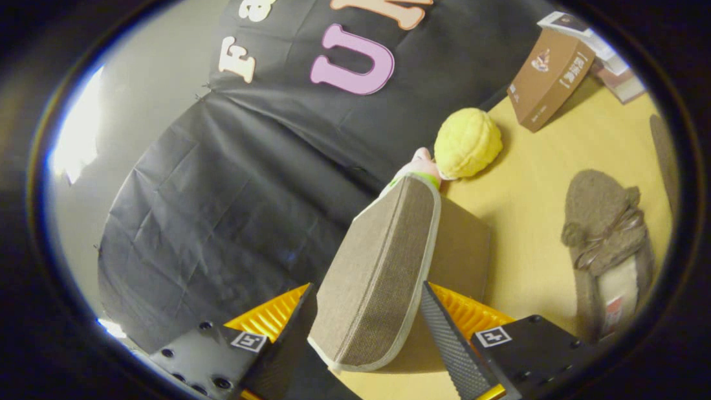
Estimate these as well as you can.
The range from the camera to the surface at 258,86 is 876 mm.
The straight-line distance between the surface at 258,86 and the surface at 535,113 is 1161 mm.
Of the surface at 252,131 and the surface at 527,127, the one nearer the lens is the surface at 527,127.
Along the camera's viewing axis, the surface at 242,277 is 750 mm out.
The range from the camera to the surface at 357,177 is 963 mm.
In this photo, of the surface at 535,113 and the surface at 238,334, the more distant one is the surface at 535,113.
